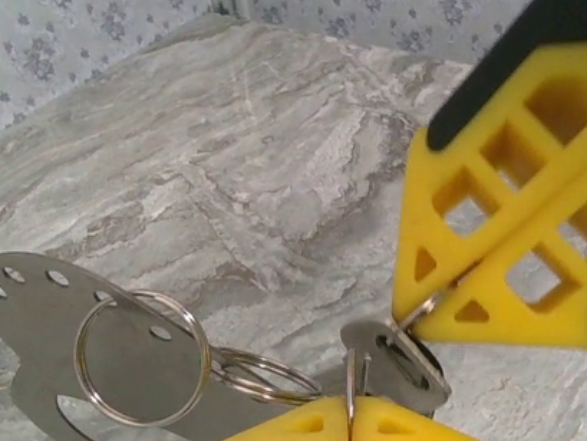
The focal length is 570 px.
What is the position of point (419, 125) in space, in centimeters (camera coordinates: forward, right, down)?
(55.7, 12.7, -9.5)

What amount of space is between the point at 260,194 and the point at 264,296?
11.8cm

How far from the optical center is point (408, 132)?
550mm

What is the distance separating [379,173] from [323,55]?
249 millimetres

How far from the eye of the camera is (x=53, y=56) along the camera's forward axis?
0.69 m

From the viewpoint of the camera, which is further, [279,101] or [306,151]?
[279,101]

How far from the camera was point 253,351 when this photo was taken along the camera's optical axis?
0.38 metres

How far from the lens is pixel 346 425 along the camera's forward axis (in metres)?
0.08

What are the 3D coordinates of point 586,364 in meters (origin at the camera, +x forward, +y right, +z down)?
(0.338, 0.184, 0.090)

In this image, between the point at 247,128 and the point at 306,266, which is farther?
the point at 247,128

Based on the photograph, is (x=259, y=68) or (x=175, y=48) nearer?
(x=259, y=68)

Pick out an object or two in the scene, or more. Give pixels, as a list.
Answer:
- keyring [353,384]
- holed metal strip [33,308]

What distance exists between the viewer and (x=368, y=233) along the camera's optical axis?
44.8 centimetres

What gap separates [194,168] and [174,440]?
0.27m

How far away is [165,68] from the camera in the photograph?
70.2cm

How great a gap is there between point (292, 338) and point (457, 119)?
0.986 ft

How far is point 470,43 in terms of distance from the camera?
0.71m

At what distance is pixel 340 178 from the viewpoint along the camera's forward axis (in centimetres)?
50.4
